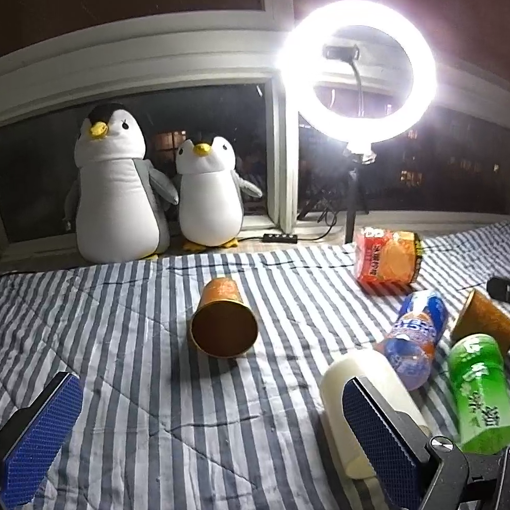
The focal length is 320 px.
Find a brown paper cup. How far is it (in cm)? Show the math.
Position in the image: (221, 326)
Opposite edges: (190, 337), (246, 305)
Size in the image = √((246 - 190)² + (337 - 305)²) = 64 px
Physical size ≈ 7.1 cm
Depth = focal length × physical size / size in the image = 320 × 7.1 / 64 = 35.5 cm
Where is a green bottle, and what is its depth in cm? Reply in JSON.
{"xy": [473, 361], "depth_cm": 23.1}
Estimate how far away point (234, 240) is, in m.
0.631
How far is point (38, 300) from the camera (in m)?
0.477
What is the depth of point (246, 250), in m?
0.611
